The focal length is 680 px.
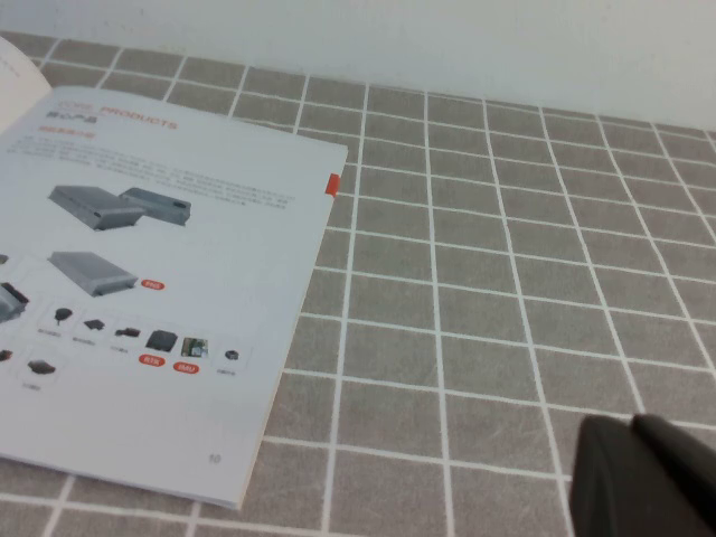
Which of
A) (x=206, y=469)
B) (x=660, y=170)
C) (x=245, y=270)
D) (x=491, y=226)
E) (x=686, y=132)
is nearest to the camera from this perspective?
(x=206, y=469)

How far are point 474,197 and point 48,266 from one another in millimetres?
258

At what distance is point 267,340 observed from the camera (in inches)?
12.53

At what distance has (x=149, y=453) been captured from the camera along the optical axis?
263 mm

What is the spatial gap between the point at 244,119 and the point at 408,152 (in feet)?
0.38

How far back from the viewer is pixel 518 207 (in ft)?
1.45

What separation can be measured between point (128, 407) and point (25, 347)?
0.180ft

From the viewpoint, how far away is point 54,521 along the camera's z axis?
0.790 ft

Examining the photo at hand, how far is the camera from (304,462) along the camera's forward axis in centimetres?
27.5

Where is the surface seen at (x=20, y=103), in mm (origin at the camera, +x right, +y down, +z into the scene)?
(-212, -114, 434)

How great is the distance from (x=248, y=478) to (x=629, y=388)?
192 mm

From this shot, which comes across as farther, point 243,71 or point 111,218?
point 243,71

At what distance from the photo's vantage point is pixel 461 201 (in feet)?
1.44

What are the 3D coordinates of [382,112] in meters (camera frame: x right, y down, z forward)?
(0.020, -0.129, 0.513)

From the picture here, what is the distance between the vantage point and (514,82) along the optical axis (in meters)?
0.54

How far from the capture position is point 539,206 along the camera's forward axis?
449 mm

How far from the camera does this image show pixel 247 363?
0.31 metres

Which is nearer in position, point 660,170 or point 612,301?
point 612,301

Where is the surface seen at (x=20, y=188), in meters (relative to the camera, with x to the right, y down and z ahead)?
(-0.181, -0.051, 0.369)

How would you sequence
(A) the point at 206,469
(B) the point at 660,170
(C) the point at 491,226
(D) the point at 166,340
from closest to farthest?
(A) the point at 206,469 → (D) the point at 166,340 → (C) the point at 491,226 → (B) the point at 660,170

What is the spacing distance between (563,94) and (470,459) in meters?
0.37

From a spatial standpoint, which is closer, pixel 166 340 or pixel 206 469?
pixel 206 469

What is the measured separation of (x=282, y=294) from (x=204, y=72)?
0.816 feet
